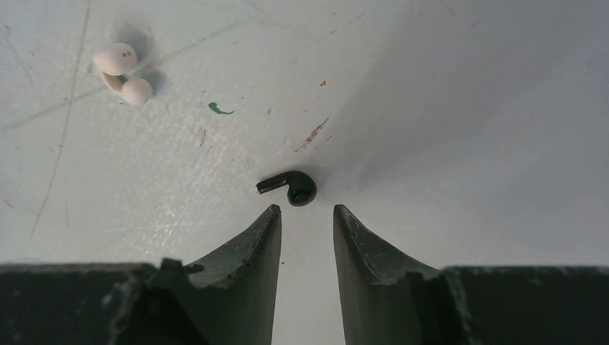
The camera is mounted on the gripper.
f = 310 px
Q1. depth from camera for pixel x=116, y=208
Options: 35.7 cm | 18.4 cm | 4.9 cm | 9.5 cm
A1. 18.4 cm

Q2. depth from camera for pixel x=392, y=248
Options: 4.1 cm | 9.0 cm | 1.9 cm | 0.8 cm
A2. 9.0 cm

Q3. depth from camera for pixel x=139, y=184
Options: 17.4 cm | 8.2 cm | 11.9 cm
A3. 17.4 cm

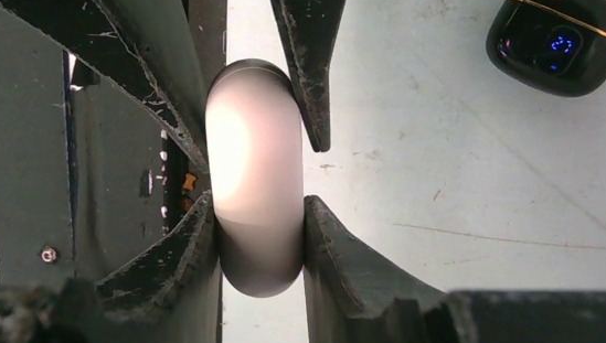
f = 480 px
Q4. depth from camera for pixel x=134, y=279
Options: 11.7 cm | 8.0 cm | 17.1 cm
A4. 8.0 cm

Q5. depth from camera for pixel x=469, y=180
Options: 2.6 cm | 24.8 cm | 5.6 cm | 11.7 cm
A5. 24.8 cm

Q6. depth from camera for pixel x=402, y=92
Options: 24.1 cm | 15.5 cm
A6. 24.1 cm

